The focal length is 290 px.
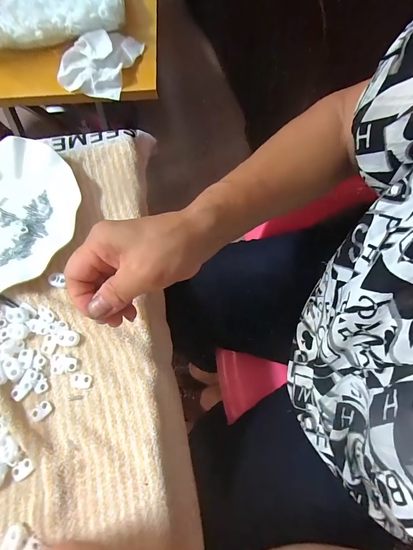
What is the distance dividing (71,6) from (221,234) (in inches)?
16.14

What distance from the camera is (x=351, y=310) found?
21.1 centimetres

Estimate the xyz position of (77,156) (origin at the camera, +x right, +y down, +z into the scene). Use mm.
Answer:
(-160, -147, 362)

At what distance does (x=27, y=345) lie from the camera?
0.949ft

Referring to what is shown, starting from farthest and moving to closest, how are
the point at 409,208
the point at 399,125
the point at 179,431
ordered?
the point at 179,431 > the point at 399,125 > the point at 409,208

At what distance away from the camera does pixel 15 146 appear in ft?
1.113

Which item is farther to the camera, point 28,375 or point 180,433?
point 180,433

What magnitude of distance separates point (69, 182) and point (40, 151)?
57 millimetres

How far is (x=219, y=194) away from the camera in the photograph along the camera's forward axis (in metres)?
0.236

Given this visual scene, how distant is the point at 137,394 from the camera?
0.276 m

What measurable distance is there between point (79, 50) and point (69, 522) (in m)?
0.545

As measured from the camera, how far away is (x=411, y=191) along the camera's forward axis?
188 millimetres

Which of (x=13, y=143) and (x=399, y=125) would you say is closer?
(x=399, y=125)

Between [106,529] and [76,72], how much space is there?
20.39 inches

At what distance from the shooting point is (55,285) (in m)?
0.305

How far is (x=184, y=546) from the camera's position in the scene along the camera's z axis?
11.06 inches

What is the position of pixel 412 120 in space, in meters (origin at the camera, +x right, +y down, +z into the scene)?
(0.143, -0.107, 0.203)

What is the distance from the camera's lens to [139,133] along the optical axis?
38.7 centimetres

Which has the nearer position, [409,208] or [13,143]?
[409,208]

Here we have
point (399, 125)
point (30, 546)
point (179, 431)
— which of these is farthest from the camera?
point (179, 431)

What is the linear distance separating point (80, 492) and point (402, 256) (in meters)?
0.310

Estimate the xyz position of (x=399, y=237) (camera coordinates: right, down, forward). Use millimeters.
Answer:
(122, -24, 186)

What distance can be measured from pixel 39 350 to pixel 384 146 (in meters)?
0.356
